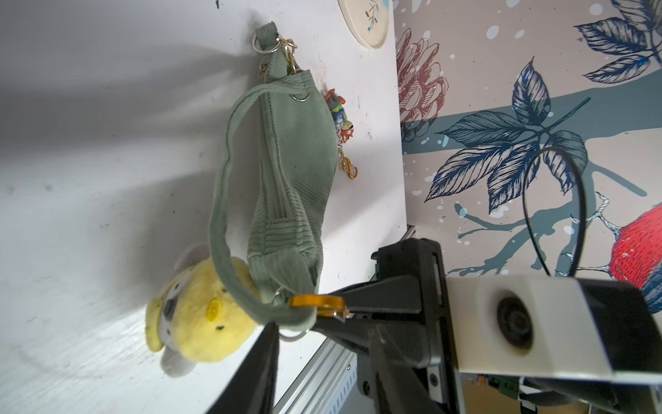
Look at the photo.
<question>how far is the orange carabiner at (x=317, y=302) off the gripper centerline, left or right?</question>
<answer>left 0.5 cm</answer>
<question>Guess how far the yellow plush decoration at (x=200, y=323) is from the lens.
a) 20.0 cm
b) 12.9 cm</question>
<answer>b)</answer>
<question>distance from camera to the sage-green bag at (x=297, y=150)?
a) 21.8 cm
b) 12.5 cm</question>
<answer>a)</answer>
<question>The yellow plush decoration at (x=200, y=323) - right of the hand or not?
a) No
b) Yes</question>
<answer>a)</answer>
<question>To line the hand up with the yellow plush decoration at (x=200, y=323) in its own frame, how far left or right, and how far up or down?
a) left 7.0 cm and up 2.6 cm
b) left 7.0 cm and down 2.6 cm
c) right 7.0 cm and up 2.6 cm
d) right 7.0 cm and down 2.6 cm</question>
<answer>b)</answer>
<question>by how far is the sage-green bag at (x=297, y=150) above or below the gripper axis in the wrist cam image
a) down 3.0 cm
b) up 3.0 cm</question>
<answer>b)</answer>
